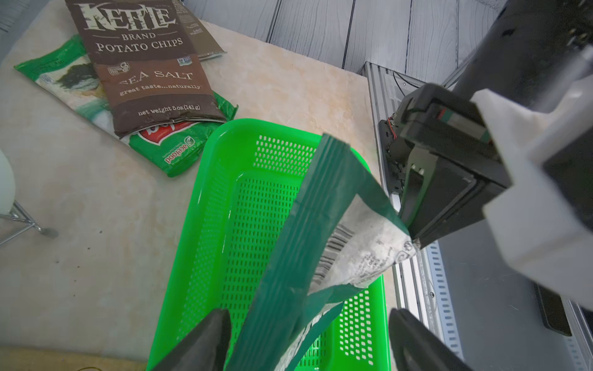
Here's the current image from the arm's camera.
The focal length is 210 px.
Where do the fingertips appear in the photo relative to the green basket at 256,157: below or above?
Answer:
below
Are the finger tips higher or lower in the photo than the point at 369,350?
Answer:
higher
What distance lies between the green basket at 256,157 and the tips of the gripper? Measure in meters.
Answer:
0.299 m
